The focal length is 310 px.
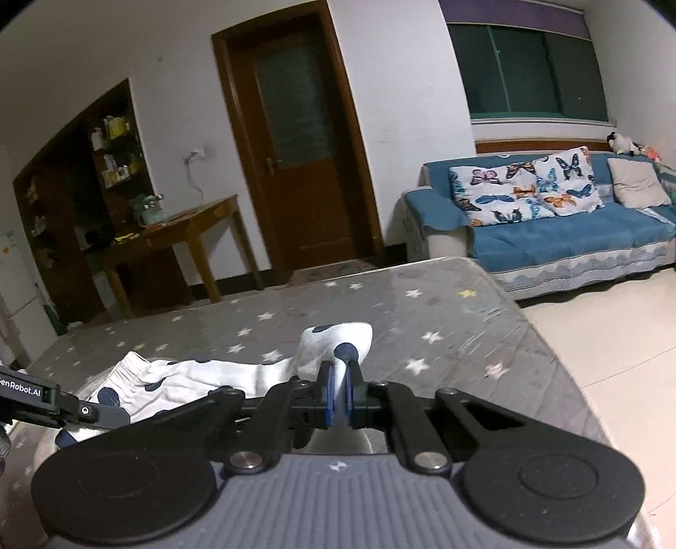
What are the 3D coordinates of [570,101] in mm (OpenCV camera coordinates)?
(2325, -1903, 2030)

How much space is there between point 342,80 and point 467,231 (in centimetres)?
132.6

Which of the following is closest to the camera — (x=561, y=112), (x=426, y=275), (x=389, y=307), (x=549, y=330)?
(x=389, y=307)

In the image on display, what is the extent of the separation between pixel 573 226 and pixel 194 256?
2.096 metres

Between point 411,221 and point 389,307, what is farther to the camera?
point 411,221

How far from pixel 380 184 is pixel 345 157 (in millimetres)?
381

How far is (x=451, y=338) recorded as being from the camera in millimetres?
364

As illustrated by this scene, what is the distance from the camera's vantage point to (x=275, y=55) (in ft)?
6.135

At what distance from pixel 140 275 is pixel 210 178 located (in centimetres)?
118.6

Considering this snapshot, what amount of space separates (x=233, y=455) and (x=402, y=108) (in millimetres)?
2203

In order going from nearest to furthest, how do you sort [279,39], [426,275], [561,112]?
[426,275] < [279,39] < [561,112]

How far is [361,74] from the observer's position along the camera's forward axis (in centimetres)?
171.6

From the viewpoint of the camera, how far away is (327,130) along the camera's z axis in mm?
2133

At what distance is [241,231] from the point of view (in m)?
2.245

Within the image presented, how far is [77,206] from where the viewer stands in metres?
2.632

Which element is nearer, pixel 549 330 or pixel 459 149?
pixel 549 330

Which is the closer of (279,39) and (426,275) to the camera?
(426,275)

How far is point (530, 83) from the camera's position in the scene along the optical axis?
2070 millimetres

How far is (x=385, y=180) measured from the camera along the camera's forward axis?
204.2cm

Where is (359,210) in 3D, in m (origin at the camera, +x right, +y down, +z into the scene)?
(0.166, -0.630, 2.355)

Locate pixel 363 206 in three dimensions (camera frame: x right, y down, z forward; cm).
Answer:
(19.7, -65.4, 232.9)

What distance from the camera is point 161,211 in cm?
190.9

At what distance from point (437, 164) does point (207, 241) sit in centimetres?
179.8
